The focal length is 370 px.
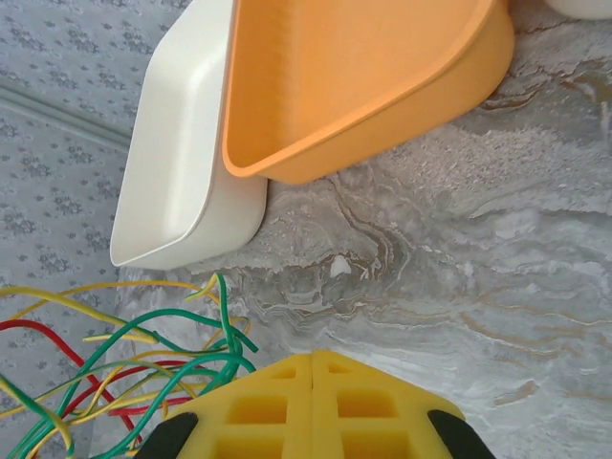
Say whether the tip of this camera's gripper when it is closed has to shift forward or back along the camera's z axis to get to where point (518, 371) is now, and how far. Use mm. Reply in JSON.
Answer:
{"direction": "forward", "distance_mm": 101}

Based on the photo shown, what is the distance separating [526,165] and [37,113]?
840 millimetres

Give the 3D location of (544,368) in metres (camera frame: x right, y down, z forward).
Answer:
(0.120, 0.070, 0.187)

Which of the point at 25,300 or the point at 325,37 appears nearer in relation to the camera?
the point at 325,37

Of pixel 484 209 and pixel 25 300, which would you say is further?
pixel 25 300

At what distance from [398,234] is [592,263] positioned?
0.378 feet

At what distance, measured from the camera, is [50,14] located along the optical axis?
0.558 metres

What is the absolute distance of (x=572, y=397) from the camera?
0.176m

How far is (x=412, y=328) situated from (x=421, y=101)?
0.142 m

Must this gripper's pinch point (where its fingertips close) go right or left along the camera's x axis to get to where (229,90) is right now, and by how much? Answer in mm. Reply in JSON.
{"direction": "left", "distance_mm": 76}

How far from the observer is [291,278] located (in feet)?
1.116

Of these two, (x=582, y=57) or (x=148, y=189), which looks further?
(x=148, y=189)

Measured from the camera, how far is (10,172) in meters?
0.663

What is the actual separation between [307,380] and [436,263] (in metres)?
0.187

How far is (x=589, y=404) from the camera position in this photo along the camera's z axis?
0.561 ft

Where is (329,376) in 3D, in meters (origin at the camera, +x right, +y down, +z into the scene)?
(0.005, 0.030, 0.077)

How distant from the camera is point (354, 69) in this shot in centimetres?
34.1

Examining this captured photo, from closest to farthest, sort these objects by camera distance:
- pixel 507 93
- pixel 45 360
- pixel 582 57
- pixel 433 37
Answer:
pixel 582 57
pixel 507 93
pixel 433 37
pixel 45 360

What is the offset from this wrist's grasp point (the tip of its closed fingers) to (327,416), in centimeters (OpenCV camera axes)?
(0.2, -0.4, -3.1)

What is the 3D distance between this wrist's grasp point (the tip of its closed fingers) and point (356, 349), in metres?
0.187

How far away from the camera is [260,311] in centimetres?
36.0

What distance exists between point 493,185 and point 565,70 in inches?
2.97

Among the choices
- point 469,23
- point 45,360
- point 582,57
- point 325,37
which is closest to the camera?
point 469,23

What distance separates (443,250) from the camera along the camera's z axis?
9.52 inches

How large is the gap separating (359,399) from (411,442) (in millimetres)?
16

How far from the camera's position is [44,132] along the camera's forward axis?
72.1 centimetres

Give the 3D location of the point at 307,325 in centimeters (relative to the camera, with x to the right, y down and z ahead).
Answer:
(0.0, 8.0, 31.1)
